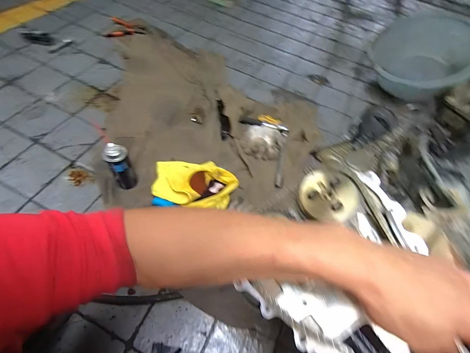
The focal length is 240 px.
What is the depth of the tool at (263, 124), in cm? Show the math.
Edges: (240, 118), (289, 132)
True size across the view ≈ 20.0 cm
Size in the image = √((289 − 240)² + (132 − 118)²) = 51 px
Distance from the camera = focal length × true size / size in the image = 240 × 20.0 / 51 = 94.1 cm
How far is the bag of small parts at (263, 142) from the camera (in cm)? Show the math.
Edges: (243, 133), (280, 149)
True size across the view ≈ 15.3 cm
Size in the image = √((280 − 243)² + (149 − 133)²) = 40 px
Distance from the camera = focal length × true size / size in the image = 240 × 15.3 / 40 = 91.8 cm
